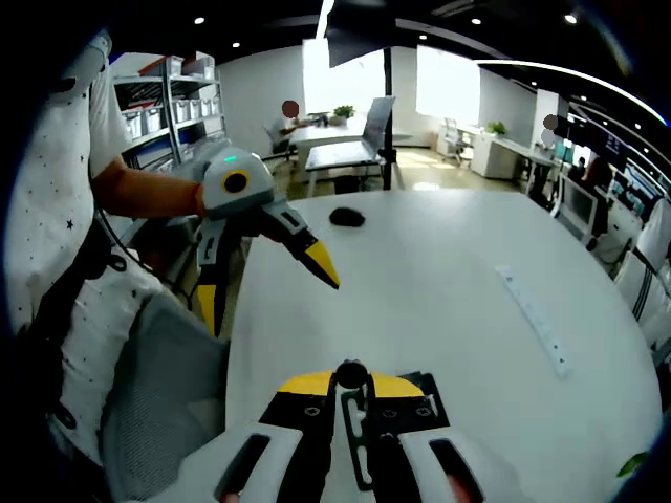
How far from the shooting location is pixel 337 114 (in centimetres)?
250.5

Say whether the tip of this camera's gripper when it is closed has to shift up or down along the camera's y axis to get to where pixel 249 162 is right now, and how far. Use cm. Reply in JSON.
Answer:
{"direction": "up", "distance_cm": 16.4}

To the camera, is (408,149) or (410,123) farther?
(408,149)

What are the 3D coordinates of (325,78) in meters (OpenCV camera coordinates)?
(-0.359, -3.304, 2.791)

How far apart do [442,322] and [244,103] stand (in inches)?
171.55

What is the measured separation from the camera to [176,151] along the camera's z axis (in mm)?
1238

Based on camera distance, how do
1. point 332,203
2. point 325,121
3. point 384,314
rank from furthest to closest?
point 325,121 → point 332,203 → point 384,314

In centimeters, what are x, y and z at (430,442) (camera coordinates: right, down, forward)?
(2.6, 5.3, 4.9)

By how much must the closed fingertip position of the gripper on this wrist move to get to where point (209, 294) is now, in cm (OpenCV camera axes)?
(-13.5, -3.7, 5.8)

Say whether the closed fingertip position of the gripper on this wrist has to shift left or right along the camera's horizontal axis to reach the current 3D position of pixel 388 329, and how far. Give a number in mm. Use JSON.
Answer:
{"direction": "right", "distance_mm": 66}

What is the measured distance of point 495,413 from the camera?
227mm

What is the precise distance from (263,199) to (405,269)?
32.8 centimetres

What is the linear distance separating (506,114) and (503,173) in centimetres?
225.5

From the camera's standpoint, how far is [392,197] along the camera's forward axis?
0.72 meters

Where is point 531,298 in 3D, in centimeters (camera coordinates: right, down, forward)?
(41.9, 6.6, 37.6)

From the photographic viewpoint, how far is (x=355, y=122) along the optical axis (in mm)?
2730

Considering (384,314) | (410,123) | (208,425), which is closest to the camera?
(208,425)

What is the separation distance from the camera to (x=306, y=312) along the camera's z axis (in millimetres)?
389

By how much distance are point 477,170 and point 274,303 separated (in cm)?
410.9

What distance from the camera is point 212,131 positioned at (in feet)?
7.26

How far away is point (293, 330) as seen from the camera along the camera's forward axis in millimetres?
362

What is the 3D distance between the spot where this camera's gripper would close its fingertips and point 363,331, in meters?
0.24

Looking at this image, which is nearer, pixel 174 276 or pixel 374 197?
pixel 374 197

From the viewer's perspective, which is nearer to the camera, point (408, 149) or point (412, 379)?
point (412, 379)

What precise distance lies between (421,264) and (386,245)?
0.10 meters

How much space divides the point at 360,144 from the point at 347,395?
3.237 feet

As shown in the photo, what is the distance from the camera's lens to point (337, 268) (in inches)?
18.54
